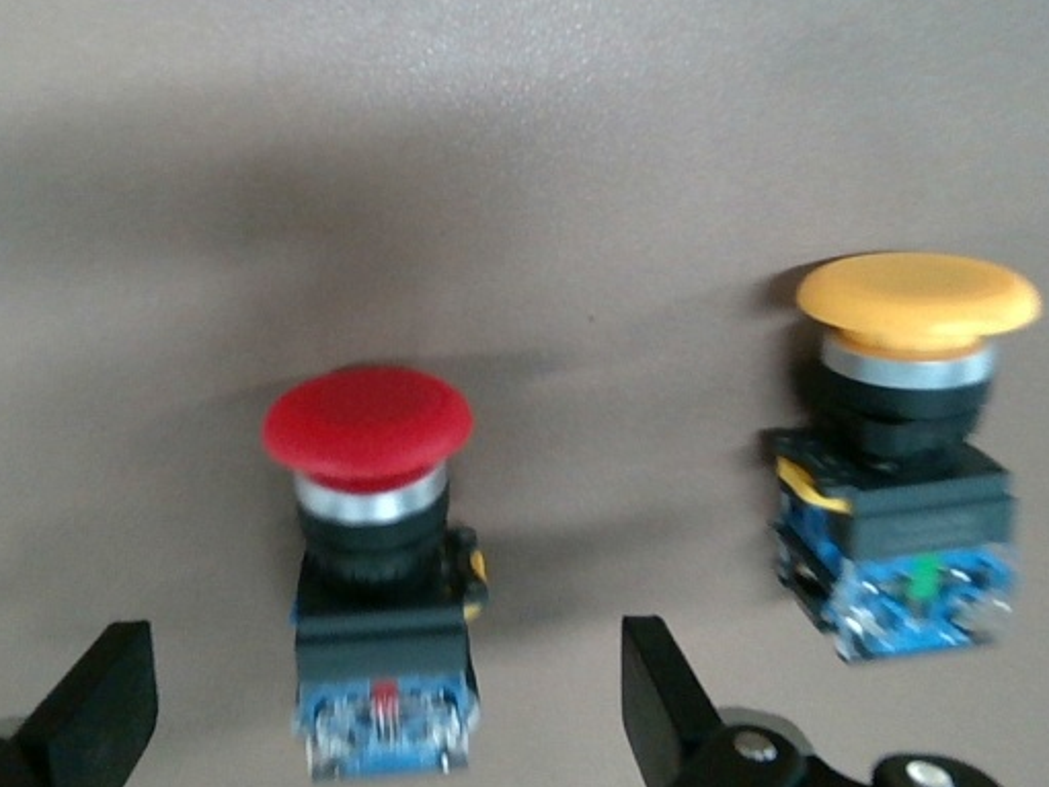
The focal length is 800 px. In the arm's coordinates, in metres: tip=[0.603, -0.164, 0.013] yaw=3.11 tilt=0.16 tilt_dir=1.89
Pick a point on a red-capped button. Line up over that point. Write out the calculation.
Red-capped button: at (370, 566)
Where the gripper would land: (387, 631)
Offset right in the image ≈ -0.003 m
Offset up in the image ≈ 0.022 m
Image right, in the arm's axes = (cos(yaw), sin(yaw)) = (cos(3.11), sin(3.11)) = (-1.000, 0.032)
Image up, in the arm's axes = (-sin(yaw), cos(yaw)) = (-0.032, -1.000)
Move = offset right · image right + offset up · image up = -0.003 · (-1.000, 0.032) + 0.022 · (-0.032, -1.000) = (0.002, -0.022) m
Target = tip + move = (0.603, -0.164) + (0.002, -0.022) = (0.605, -0.186) m
Distance to move = √(0.002² + (-0.022)²) = 0.022 m
Lined up before the move (within 0.02 m)? 0.022 ≥ 0.02, so no
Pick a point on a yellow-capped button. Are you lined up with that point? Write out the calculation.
Yellow-capped button: at (896, 463)
Where the gripper would land: (387, 631)
Offset right in the image ≈ 0.097 m
Offset up in the image ≈ 0.039 m
Image right, in the arm's axes = (cos(yaw), sin(yaw)) = (cos(3.11), sin(3.11)) = (-1.000, 0.032)
Image up, in the arm's axes = (-sin(yaw), cos(yaw)) = (-0.032, -1.000)
Move = offset right · image right + offset up · image up = 0.097 · (-1.000, 0.032) + 0.039 · (-0.032, -1.000) = (-0.098, -0.036) m
Target = tip + move = (0.603, -0.164) + (-0.098, -0.036) = (0.505, -0.200) m
Distance to move = √((-0.098)² + (-0.036)²) = 0.104 m
Lined up (within 0.02 m)? 0.104 ≥ 0.02, so no
